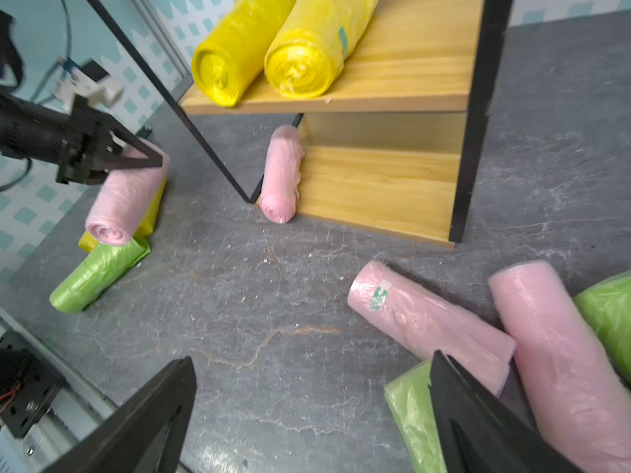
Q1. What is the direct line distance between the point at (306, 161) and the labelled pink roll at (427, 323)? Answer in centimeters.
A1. 29.3 centimeters

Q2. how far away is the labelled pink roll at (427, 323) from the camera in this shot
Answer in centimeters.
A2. 22.3 centimeters

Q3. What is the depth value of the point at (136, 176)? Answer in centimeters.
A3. 33.6 centimeters

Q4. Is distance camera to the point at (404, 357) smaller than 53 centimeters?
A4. Yes

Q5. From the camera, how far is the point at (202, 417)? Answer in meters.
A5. 0.286 meters

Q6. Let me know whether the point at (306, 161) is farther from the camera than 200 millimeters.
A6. Yes

